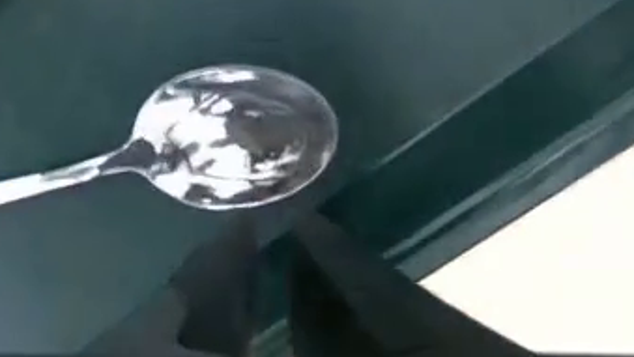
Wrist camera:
In camera coordinates, the point at (8, 339) has a depth of 0.16 m.
From the viewpoint of this photo, the point at (144, 6) is 0.14 m away.
Seen from the camera, the point at (358, 141) lies at a depth of 0.15 m.
The distance from the camera to the point at (404, 141) is 0.15 m.
The point at (70, 329) sits 0.16 m from the camera.
